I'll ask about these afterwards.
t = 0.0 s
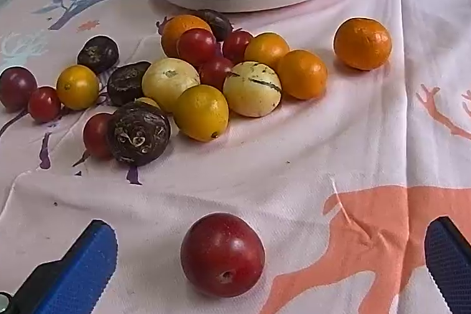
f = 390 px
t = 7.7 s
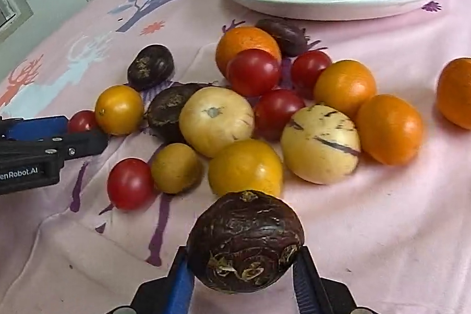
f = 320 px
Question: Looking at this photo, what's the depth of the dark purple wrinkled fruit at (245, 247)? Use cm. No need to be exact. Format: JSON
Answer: {"value_cm": 10}

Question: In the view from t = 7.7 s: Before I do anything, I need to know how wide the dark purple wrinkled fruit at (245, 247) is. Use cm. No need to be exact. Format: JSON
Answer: {"value_cm": 4}

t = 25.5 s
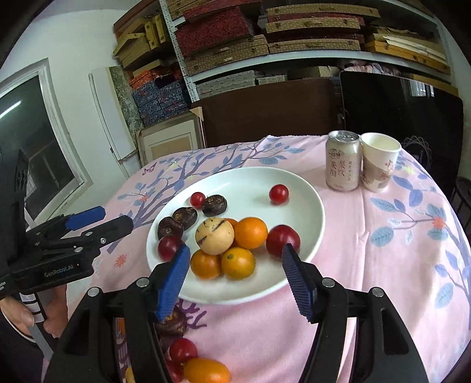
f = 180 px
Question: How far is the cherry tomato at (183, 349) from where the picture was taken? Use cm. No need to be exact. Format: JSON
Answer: {"value_cm": 12}

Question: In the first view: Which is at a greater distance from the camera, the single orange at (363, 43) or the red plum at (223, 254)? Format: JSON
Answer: {"value": "single orange"}

